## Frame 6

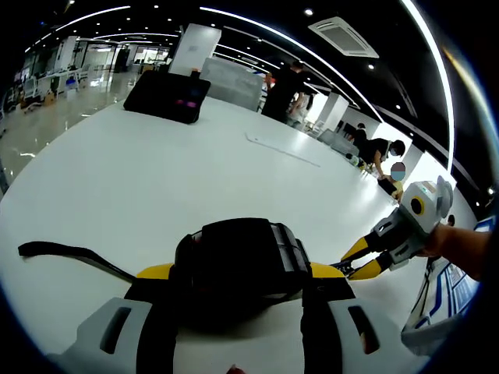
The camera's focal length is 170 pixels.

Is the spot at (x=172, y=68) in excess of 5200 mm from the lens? No.
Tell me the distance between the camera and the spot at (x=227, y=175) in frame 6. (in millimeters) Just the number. 277
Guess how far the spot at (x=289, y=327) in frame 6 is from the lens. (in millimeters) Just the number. 114
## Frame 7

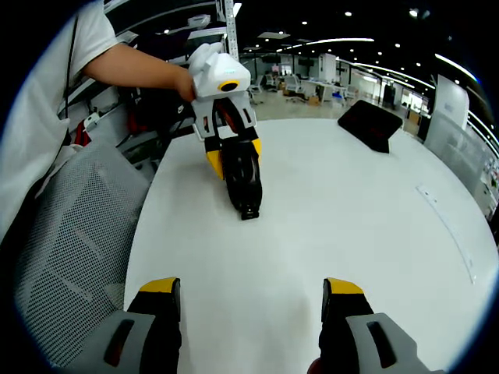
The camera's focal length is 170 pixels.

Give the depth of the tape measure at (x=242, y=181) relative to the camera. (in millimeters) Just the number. 210
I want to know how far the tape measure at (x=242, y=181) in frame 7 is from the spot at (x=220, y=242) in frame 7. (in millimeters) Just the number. 80
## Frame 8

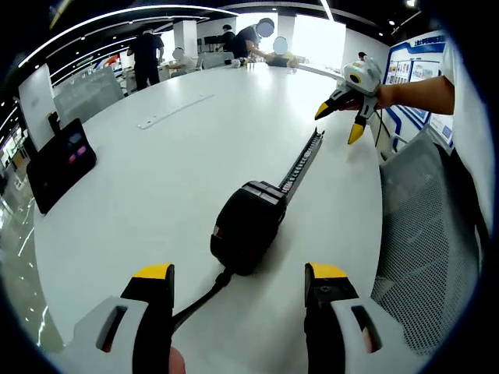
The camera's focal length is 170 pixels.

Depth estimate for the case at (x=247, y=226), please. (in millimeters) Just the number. 119
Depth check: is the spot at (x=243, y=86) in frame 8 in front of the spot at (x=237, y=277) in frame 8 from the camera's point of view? No.
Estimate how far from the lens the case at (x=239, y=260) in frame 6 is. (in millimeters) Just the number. 72
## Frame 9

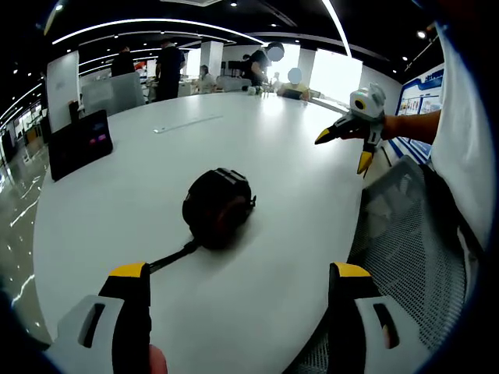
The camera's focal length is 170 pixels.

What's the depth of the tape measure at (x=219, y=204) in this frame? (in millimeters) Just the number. 163
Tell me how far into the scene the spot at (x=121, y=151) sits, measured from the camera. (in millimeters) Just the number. 362
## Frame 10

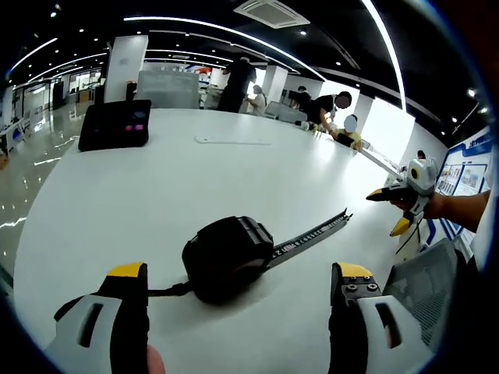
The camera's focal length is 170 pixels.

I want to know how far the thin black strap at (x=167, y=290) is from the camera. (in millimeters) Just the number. 134
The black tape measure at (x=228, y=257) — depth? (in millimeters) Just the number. 115
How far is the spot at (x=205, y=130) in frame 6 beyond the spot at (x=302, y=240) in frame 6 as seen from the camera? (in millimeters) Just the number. 178
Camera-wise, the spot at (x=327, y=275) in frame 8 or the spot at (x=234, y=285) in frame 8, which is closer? spot at (x=327, y=275) in frame 8
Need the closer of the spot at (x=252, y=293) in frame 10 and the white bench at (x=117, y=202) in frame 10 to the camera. spot at (x=252, y=293) in frame 10
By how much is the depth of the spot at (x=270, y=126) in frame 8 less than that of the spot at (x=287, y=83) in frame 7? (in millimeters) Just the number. 3512
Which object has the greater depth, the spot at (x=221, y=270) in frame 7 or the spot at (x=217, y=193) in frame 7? spot at (x=217, y=193) in frame 7
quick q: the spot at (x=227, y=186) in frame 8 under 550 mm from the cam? Yes.
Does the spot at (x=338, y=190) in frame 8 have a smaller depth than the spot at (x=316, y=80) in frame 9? Yes.
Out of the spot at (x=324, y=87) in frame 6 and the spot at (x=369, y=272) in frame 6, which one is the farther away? spot at (x=324, y=87) in frame 6
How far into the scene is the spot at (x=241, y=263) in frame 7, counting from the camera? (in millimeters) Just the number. 170
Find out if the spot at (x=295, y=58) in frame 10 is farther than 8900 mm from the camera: No.
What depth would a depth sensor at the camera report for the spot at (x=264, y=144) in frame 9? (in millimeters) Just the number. 460
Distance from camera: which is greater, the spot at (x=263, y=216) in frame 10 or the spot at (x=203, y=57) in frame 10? spot at (x=203, y=57) in frame 10
